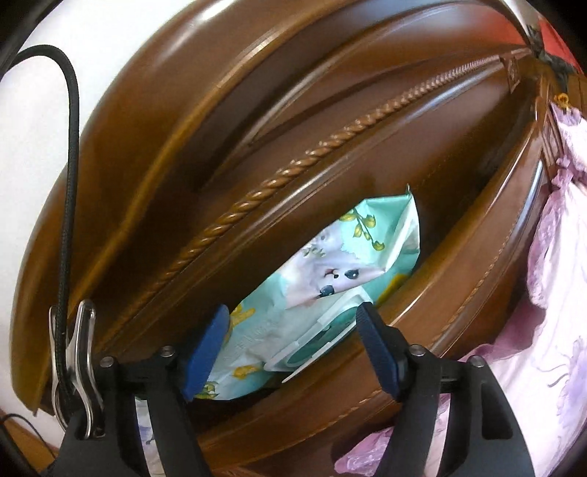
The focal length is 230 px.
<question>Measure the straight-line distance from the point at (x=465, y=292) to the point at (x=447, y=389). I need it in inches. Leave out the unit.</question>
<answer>4.6</answer>
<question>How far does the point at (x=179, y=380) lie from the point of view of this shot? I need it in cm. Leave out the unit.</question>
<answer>6.4</answer>
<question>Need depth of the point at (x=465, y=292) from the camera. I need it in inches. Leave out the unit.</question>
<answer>5.8</answer>
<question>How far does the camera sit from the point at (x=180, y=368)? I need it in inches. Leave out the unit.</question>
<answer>2.7</answer>
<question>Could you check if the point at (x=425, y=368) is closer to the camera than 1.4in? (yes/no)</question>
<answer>No.</answer>
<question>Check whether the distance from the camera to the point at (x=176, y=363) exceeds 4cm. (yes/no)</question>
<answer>Yes.</answer>
